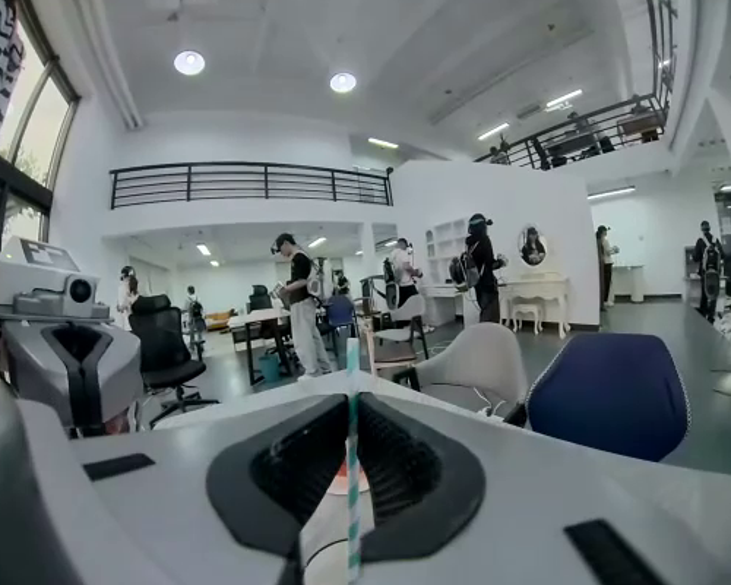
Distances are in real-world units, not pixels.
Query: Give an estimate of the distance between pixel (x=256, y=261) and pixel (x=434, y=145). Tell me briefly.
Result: Around 608 centimeters, point to point.
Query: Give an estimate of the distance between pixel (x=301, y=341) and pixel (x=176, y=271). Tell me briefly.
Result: Around 495 centimeters, point to point.
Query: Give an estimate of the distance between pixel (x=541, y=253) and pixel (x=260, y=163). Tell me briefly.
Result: Around 520 centimeters, point to point.
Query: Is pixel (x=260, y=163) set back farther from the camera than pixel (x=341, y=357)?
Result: Yep.
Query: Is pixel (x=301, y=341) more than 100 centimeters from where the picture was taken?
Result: Yep.
